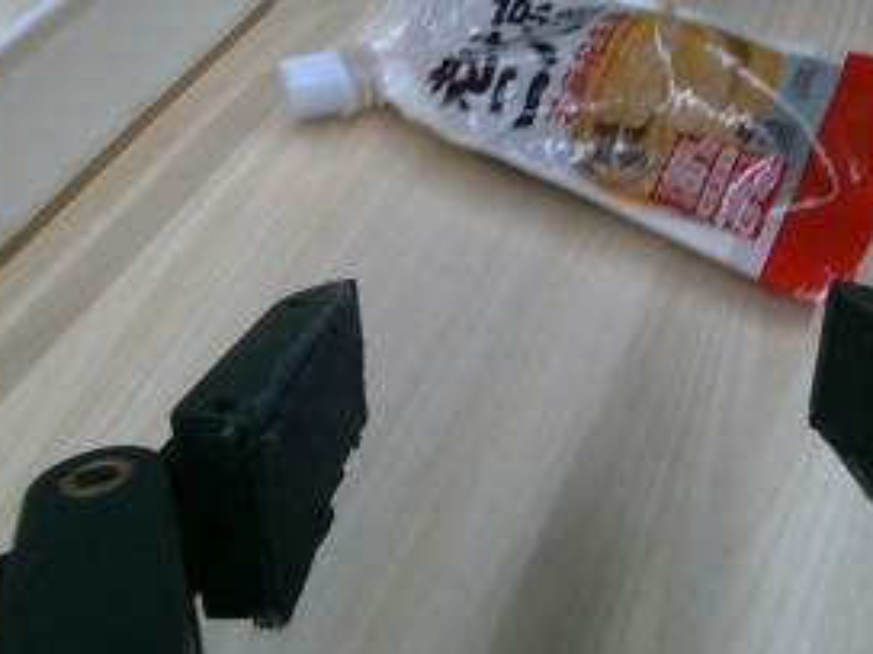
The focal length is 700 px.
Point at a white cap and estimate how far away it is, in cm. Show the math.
Pixel: (319, 78)
Opposite edges: (288, 92), (353, 78)
Span in pixels = √((353 - 288)² + (92 - 78)²) = 66 px
True span ≈ 1.9 cm
Depth = focal length × true span / span in pixels = 700 × 1.9 / 66 = 20.2 cm
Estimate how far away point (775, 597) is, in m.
0.146
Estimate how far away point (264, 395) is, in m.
0.070
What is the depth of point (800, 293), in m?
0.172
